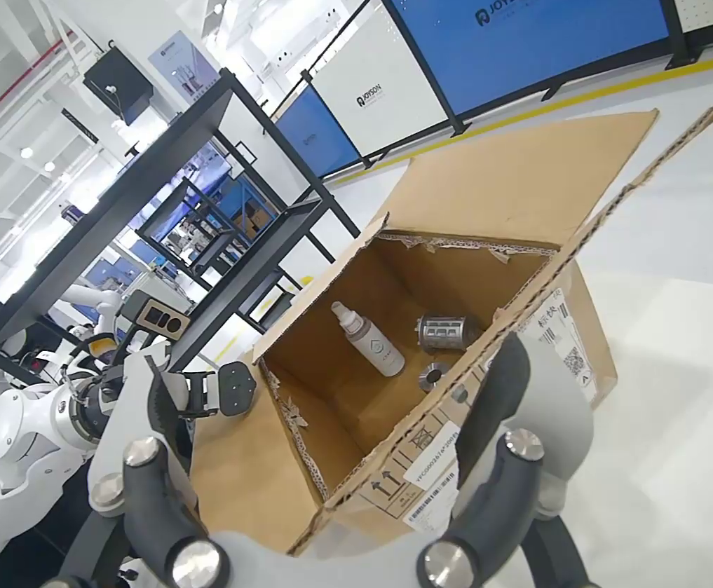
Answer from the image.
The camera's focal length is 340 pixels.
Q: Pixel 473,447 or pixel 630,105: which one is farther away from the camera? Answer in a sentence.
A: Of pixel 473,447 and pixel 630,105, the one sitting further away is pixel 630,105.
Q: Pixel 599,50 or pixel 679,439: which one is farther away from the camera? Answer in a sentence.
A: Of pixel 599,50 and pixel 679,439, the one sitting further away is pixel 599,50.
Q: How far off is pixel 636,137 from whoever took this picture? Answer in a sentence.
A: Pixel 636,137 has a depth from the camera of 0.23 m.
